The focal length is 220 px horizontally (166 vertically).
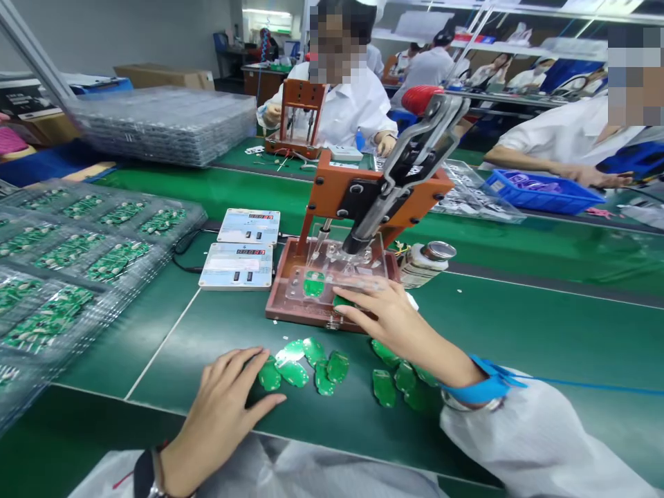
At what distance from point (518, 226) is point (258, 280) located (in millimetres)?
807

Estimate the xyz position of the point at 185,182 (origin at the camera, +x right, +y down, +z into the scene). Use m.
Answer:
(-0.518, -0.315, 0.676)

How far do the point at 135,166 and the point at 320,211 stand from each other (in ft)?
2.835

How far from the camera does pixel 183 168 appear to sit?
2.082 ft

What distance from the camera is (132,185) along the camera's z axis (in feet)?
2.348

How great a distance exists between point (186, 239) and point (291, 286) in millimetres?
265

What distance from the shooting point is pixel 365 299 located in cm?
26.6

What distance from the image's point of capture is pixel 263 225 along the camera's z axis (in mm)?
433

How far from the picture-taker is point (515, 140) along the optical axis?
1023 mm

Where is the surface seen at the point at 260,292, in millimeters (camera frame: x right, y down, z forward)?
(-124, 100, 356)

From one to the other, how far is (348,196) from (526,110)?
5.208 metres

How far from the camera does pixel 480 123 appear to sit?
4.473 m

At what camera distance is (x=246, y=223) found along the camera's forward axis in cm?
42.7

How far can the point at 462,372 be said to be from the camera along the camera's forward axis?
0.781 ft

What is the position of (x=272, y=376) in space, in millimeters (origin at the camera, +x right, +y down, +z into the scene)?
(-78, 220, 273)

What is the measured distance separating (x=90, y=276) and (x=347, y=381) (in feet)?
1.452

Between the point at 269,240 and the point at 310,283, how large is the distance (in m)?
0.169

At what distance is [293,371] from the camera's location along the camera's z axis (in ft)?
0.936
